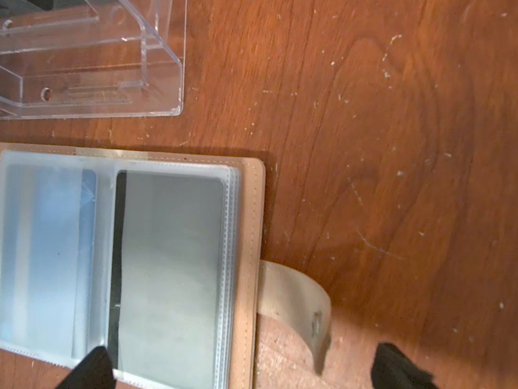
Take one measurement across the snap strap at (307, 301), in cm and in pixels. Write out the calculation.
Physical size: about 2.2 cm
Endpoints: (284, 323), (322, 288)
Apparent size = sqrt((322 - 284)^2 + (323 - 288)^2) = 52 px
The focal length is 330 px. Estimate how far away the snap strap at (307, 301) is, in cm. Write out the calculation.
Depth = focal length * physical size / apparent size = 330 * 2.2 / 52 = 14.0 cm
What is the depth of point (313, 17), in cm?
13.9
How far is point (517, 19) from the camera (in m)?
0.118
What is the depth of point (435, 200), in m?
0.125
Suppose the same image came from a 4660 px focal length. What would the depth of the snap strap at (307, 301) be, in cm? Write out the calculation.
Depth = focal length * physical size / apparent size = 4660 * 2.2 / 52 = 197.2 cm
